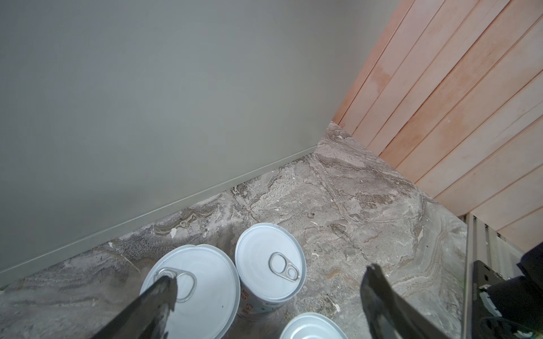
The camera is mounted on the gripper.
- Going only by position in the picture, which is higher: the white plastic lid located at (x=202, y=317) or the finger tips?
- In the picture, the finger tips appear higher than the white plastic lid located at (x=202, y=317).
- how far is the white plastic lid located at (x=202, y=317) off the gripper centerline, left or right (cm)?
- Left: 5 centimeters.
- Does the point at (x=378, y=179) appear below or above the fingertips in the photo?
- In the photo, the point at (x=378, y=179) is above the fingertips.
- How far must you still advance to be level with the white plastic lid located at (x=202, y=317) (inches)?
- Approx. 1 inch.
